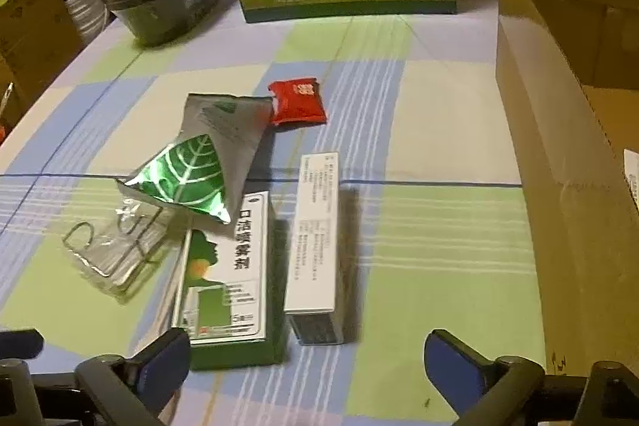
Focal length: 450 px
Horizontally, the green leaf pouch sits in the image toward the left.
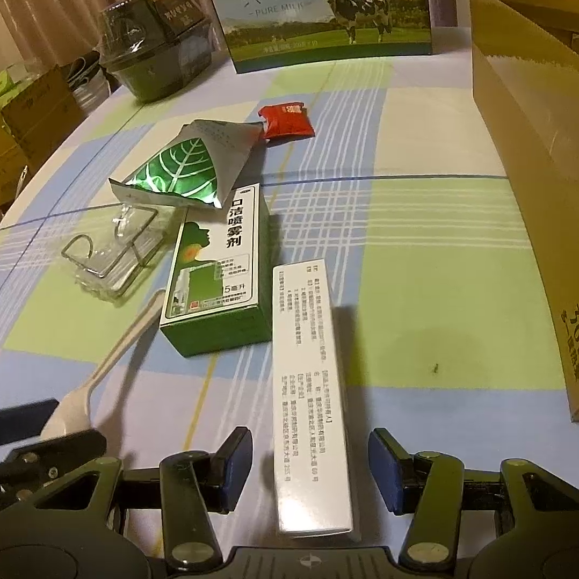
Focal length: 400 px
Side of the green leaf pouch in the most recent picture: left.
